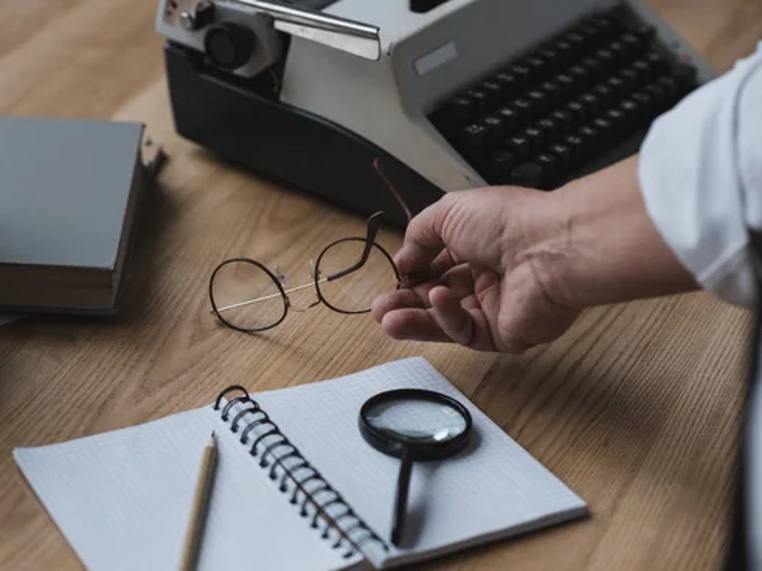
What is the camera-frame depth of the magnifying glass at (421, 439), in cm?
95.4
